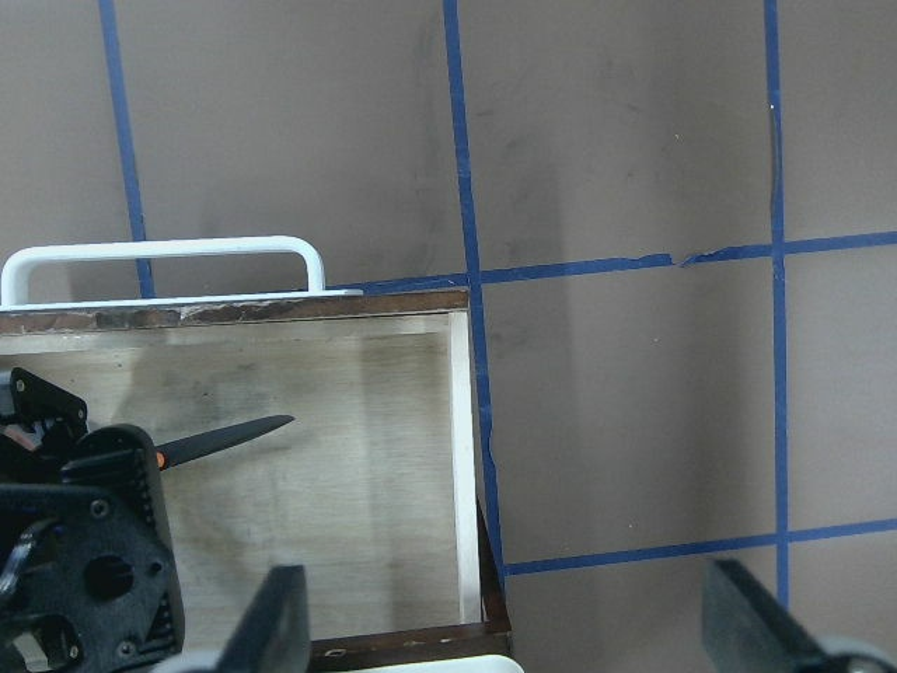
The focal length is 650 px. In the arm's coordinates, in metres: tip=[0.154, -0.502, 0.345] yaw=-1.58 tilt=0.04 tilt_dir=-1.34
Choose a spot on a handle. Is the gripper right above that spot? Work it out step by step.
Handle: at (20, 265)
Spot straight below the gripper: (460, 413)
Offset right in the image ~ -0.229 m
Offset up in the image ~ 0.085 m
Image right, in the arm's axes = (cos(yaw), sin(yaw)) = (cos(-1.58), sin(-1.58)) = (-0.009, -1.000)
Image up, in the arm's axes = (-sin(yaw), cos(yaw)) = (1.000, -0.009)
Move = offset right * image right + offset up * image up = -0.229 * (-0.009, -1.000) + 0.085 * (1.000, -0.009) = (0.087, 0.228) m
Goal = tip + move = (0.154, -0.502) + (0.087, 0.228) = (0.241, -0.274) m
Length of the move = sqrt(0.087**2 + 0.228**2) = 0.244 m
Lined up (within 0.02 m)? 0.244 >= 0.02, so no
